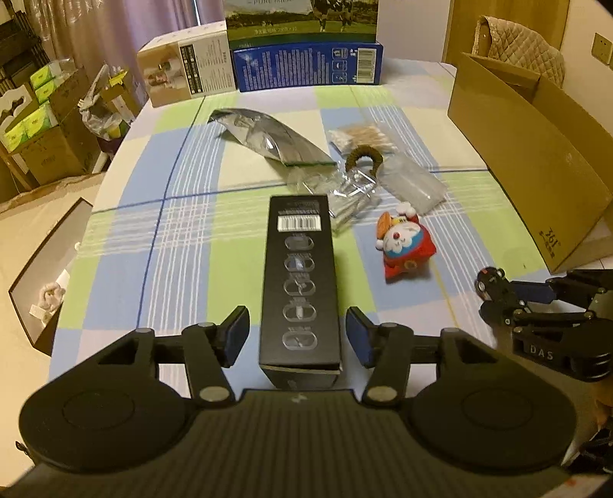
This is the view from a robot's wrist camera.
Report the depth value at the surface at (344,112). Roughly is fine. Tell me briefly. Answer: Somewhere near 43 cm.
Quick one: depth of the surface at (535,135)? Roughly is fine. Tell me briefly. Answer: I'd estimate 23 cm.
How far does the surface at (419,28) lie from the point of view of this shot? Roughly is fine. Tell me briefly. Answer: Approximately 67 cm.
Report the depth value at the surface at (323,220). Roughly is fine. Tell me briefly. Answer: 20 cm or so.
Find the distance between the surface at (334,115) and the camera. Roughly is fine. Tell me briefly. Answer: Roughly 43 cm from the viewpoint.
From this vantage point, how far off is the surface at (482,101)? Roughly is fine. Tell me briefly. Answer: About 32 cm.
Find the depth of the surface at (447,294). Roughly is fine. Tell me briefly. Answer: It's about 24 cm away.
